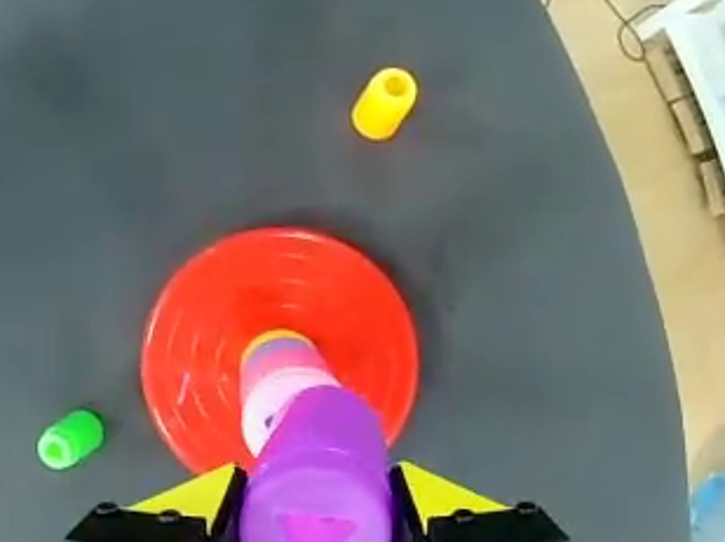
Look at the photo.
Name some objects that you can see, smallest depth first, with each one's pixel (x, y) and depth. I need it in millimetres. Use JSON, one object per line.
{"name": "green cylinder", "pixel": [71, 439], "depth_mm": 249}
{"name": "yellow cylinder", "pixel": [388, 99], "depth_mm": 272}
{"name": "red plate", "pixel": [247, 285], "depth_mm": 287}
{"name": "cardboard box", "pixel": [690, 123], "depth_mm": 1148}

